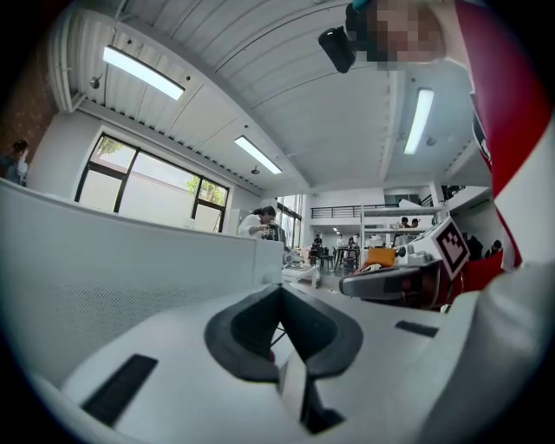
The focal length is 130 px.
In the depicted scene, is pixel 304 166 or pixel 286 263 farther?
pixel 304 166

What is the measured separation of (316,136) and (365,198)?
3.464 meters

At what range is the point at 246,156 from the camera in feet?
9.113

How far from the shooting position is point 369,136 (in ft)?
5.756

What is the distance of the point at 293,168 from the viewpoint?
2.734 m

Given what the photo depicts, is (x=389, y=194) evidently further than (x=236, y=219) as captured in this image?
Yes

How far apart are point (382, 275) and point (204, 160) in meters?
3.570

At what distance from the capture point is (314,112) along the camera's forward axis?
1.537 metres

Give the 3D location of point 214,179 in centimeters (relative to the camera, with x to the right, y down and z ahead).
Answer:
(-170.7, -110.1, 327.1)

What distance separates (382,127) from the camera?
1.482 metres

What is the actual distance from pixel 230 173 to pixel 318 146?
2424 mm

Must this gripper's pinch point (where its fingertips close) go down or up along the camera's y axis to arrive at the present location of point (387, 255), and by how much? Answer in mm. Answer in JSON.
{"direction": "down", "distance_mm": 580}

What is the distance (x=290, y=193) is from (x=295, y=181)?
1.345 feet

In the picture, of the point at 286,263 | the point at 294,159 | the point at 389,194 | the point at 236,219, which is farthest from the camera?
the point at 389,194

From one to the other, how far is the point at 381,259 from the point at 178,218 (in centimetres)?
420.8

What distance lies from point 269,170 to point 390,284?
11.575 ft

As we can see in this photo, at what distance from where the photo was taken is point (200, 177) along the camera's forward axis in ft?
9.962

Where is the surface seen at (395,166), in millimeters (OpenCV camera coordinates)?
(2748, -1254, 2323)

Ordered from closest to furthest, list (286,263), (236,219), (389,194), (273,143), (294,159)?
(286,263) → (273,143) → (294,159) → (236,219) → (389,194)

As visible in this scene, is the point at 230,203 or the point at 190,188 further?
the point at 230,203

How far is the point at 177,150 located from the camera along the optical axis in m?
2.189

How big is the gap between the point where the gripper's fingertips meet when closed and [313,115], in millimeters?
2241

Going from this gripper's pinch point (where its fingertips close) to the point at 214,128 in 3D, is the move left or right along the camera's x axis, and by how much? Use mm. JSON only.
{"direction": "left", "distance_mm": 1127}

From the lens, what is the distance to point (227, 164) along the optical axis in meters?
3.101

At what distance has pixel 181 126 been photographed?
5.750ft

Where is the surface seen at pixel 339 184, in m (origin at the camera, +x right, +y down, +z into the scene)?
(1.687, -0.962, 3.302)

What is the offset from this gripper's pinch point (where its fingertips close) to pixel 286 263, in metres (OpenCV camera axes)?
(0.104, 0.486, 1.449)
